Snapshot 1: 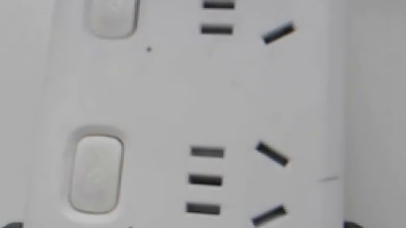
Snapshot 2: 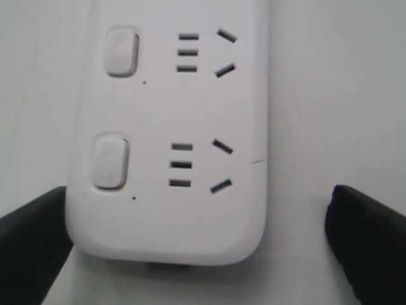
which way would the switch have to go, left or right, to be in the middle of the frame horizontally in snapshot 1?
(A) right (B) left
A
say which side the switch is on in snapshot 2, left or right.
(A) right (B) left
B
